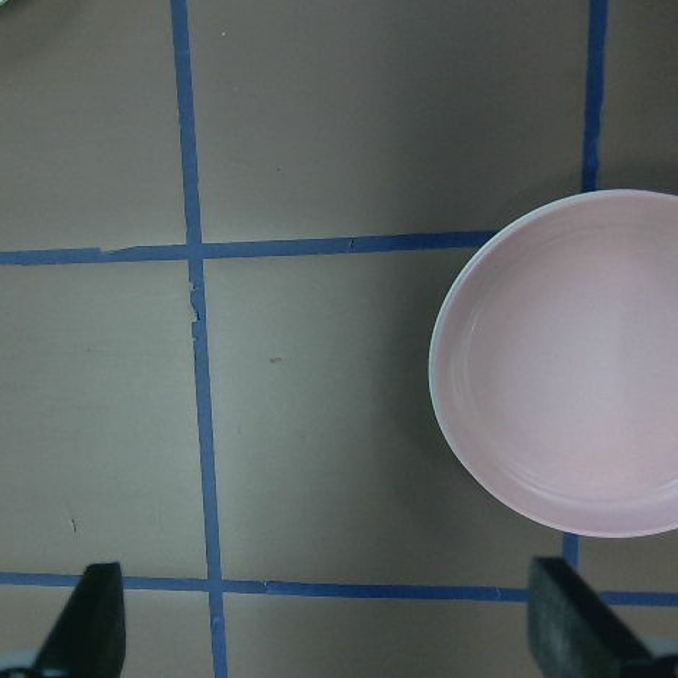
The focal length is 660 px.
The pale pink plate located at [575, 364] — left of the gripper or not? no
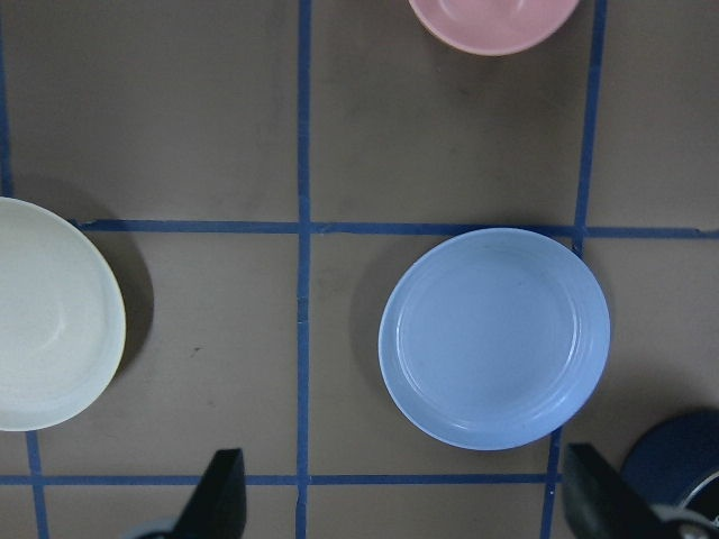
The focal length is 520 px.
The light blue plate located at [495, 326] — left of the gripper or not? no
